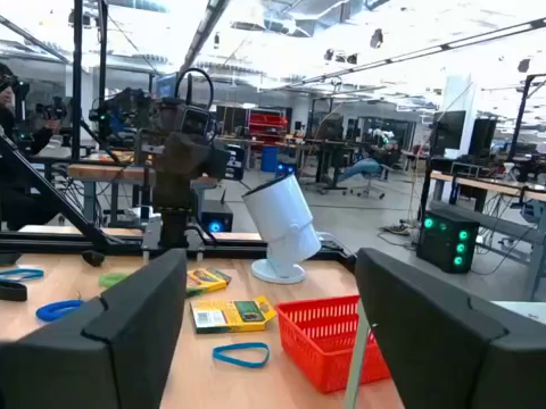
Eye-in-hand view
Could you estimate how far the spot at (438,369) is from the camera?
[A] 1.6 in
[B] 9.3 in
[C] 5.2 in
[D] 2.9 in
D
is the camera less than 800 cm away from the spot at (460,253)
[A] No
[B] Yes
B
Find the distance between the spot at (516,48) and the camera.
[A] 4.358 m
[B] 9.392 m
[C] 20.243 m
A
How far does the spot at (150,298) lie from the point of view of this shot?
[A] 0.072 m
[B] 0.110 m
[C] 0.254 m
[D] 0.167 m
A
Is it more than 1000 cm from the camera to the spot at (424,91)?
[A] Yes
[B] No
B
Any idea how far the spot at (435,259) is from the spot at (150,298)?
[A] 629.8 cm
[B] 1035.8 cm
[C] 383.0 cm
C
